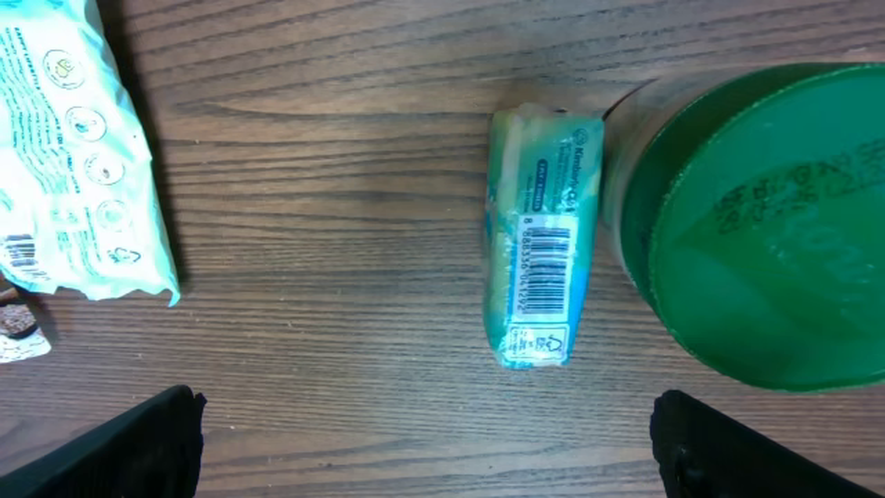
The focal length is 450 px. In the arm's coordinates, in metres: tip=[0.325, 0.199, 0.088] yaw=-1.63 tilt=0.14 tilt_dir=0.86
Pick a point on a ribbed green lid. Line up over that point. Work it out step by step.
Ribbed green lid: at (754, 230)
Where the gripper would land: (465, 253)
Error right in the image ≈ 0.061 m
Error up in the image ≈ 0.039 m
Image right, in the arm's axes = (cos(yaw), sin(yaw)) = (cos(-1.63), sin(-1.63)) = (-0.059, -0.998)
Image up, in the arm's axes = (-sin(yaw), cos(yaw)) = (0.998, -0.059)
Move = error right × image right + error up × image up = 0.061 × (-0.059, -0.998) + 0.039 × (0.998, -0.059) = (0.035, -0.063) m
New position = tip + move = (0.325, 0.199) + (0.035, -0.063) = (0.360, 0.136) m
Distance to move = √(0.035² + (-0.063)²) = 0.072 m
Already lined up (within 0.02 m)? 0.072 ≥ 0.02, so no
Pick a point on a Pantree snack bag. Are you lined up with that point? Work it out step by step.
Pantree snack bag: at (545, 147)
Where the gripper would land: (465, 253)
Error right in the image ≈ 0.023 m
Error up in the image ≈ 0.050 m
Image right, in the arm's axes = (cos(yaw), sin(yaw)) = (cos(-1.63), sin(-1.63)) = (-0.059, -0.998)
Image up, in the arm's axes = (-sin(yaw), cos(yaw)) = (0.998, -0.059)
Move = error right × image right + error up × image up = 0.023 × (-0.059, -0.998) + 0.050 × (0.998, -0.059) = (0.049, -0.026) m
New position = tip + move = (0.325, 0.199) + (0.049, -0.026) = (0.374, 0.173) m
Distance to move = √(0.049² + (-0.026)²) = 0.055 m
Lined up (within 0.02 m)? 0.055 ≥ 0.02, so no
